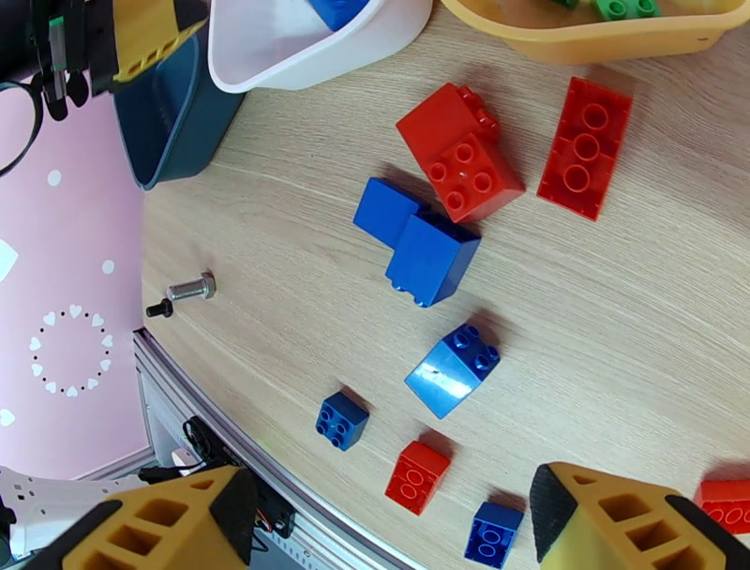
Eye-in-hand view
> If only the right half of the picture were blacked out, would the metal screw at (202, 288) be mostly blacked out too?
No
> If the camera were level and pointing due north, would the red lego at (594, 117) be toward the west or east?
East
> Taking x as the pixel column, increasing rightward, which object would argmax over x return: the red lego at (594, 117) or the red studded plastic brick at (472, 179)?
The red lego
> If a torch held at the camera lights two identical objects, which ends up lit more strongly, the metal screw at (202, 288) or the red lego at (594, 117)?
The red lego
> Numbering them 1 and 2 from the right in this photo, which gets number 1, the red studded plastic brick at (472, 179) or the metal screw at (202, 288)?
The red studded plastic brick
